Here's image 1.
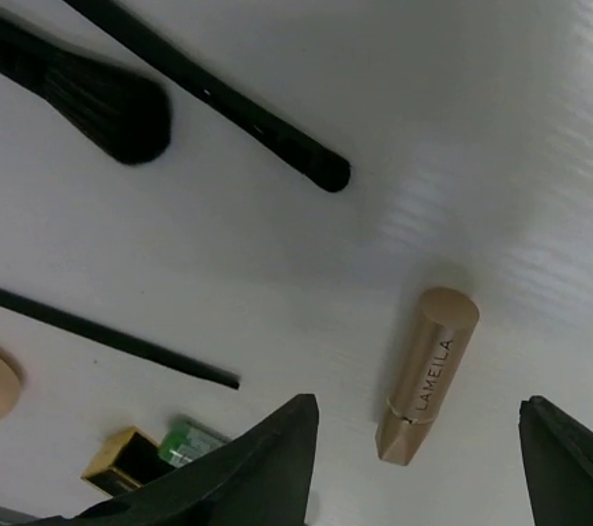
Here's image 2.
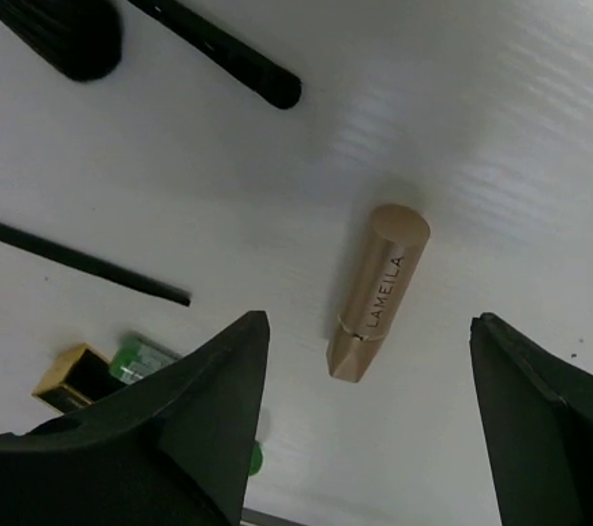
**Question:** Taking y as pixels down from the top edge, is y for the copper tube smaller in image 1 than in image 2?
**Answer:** no

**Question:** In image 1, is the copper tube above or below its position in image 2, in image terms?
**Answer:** below

